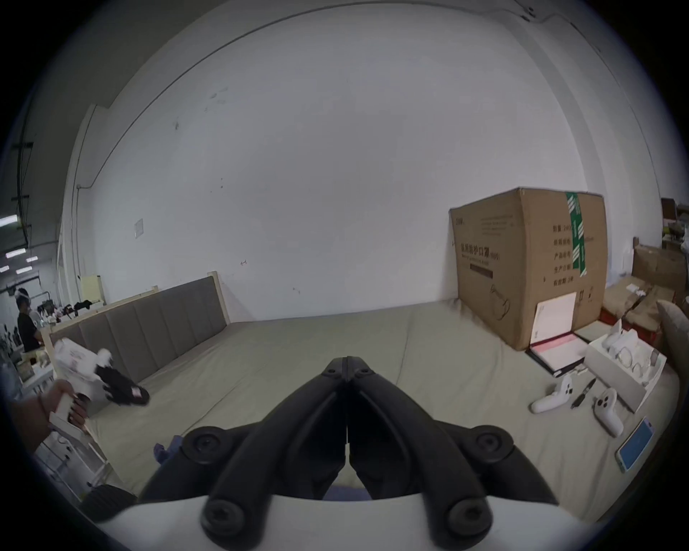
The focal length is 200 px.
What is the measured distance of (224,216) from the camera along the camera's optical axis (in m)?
1.161

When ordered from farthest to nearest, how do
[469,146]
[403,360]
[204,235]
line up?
[204,235] > [469,146] > [403,360]

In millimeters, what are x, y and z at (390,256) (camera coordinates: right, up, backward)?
(247, 102, -1069)

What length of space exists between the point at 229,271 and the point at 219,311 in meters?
0.284

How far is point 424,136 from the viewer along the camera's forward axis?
0.908m

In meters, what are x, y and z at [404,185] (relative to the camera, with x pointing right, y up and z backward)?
(0.320, 0.481, -0.986)

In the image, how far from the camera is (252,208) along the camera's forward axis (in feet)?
3.689

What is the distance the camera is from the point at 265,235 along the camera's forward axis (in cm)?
114.5

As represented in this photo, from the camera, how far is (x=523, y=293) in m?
0.443

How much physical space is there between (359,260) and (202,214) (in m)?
1.146

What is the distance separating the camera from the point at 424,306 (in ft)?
3.285

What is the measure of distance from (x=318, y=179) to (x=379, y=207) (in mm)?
369

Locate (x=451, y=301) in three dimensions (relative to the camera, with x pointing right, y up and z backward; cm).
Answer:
(57.4, -14.0, -99.5)

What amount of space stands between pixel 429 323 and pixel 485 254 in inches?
14.54

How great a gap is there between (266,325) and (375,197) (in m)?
0.955

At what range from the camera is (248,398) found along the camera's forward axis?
1.617 ft

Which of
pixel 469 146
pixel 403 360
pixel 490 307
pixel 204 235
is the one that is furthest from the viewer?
pixel 204 235

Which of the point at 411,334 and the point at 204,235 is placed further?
the point at 204,235

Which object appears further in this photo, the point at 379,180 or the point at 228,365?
the point at 379,180

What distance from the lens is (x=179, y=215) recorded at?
1.215 meters

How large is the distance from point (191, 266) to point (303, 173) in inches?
42.84

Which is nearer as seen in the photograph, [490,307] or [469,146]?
[490,307]

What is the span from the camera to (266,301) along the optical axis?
4.015ft
